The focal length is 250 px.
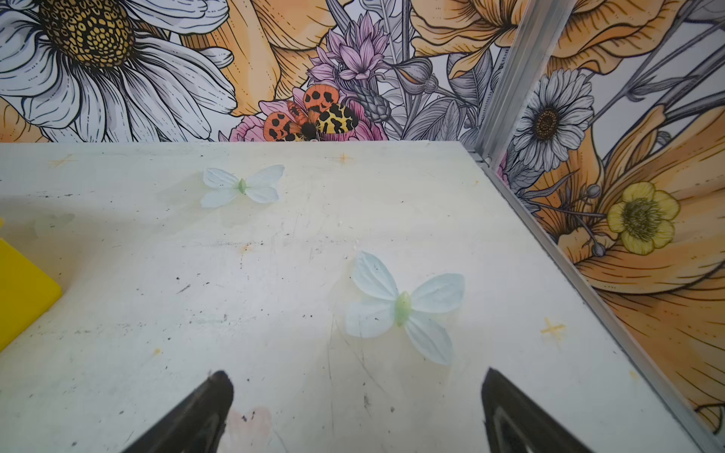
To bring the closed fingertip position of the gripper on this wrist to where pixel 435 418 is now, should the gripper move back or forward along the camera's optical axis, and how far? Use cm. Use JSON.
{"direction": "forward", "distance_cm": 6.5}

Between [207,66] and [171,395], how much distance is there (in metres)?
0.365

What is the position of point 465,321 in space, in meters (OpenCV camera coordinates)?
(0.088, 0.064, 0.206)

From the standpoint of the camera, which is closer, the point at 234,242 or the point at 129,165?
the point at 234,242

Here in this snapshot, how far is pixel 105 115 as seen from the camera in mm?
370

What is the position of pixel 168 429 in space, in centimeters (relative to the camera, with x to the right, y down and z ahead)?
(-4.9, 4.7, 6.6)

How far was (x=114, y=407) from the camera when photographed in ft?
0.517

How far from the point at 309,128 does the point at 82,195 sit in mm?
290

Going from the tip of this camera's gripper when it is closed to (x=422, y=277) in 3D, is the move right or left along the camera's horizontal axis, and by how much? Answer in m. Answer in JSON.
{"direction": "right", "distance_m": 0.062}

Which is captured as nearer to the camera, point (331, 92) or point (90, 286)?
point (90, 286)

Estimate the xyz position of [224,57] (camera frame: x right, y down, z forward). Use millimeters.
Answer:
(-174, -222, 336)

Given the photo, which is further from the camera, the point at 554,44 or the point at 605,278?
the point at 554,44

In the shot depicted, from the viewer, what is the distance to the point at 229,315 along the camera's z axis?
20.1cm

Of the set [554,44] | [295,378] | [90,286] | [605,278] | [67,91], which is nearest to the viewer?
[295,378]

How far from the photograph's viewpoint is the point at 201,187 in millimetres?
310

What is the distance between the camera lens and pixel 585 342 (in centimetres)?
19.9

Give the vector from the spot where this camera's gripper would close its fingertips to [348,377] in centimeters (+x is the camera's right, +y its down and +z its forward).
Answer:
(-0.4, 4.0, 8.0)

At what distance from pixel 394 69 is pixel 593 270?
1.134ft

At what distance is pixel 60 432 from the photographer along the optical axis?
14.8cm

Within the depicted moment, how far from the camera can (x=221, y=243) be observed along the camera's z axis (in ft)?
0.823

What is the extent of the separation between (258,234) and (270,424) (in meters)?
0.159

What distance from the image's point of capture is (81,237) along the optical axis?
24.9 cm

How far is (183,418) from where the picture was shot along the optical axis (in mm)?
70

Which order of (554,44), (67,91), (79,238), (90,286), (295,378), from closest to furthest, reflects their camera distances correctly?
(295,378) < (90,286) < (79,238) < (554,44) < (67,91)

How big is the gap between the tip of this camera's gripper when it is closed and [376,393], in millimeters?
88

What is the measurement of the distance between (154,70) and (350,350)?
41.9cm

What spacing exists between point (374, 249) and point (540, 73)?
329 millimetres
